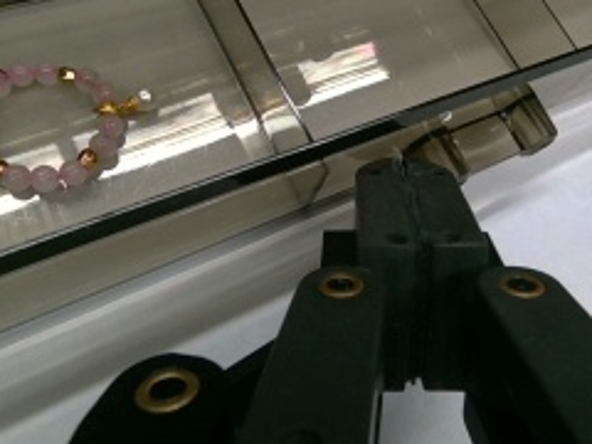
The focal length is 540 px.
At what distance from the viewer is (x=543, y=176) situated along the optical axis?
0.123m

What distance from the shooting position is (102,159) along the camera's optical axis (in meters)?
0.091

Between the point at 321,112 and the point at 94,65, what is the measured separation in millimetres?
42

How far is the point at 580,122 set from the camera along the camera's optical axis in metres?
0.132

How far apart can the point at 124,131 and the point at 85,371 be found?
0.040m

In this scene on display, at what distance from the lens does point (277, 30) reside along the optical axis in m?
0.111

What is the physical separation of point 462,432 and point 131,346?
61mm

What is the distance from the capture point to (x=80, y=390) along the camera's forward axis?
9.0cm

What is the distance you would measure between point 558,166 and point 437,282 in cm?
7.6

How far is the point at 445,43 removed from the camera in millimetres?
124

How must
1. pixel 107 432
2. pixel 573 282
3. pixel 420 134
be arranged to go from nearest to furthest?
1. pixel 107 432
2. pixel 420 134
3. pixel 573 282

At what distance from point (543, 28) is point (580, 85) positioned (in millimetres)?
35

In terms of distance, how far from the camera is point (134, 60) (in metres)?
0.101

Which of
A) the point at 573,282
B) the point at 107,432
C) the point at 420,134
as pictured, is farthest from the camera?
the point at 573,282

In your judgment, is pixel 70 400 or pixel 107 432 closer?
pixel 107 432

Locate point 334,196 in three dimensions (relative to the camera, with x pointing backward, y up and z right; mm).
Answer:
(-99, 5, 7)

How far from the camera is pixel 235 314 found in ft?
0.323

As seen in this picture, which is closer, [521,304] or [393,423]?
[521,304]

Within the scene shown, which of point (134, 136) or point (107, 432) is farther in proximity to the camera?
point (134, 136)

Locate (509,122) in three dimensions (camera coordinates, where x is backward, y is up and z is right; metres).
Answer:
(-0.094, 0.018, 0.039)

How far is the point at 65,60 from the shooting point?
0.324 ft

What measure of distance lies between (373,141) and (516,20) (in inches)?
3.25

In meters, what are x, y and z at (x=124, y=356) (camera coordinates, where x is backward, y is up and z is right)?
(-0.093, -0.022, -0.028)
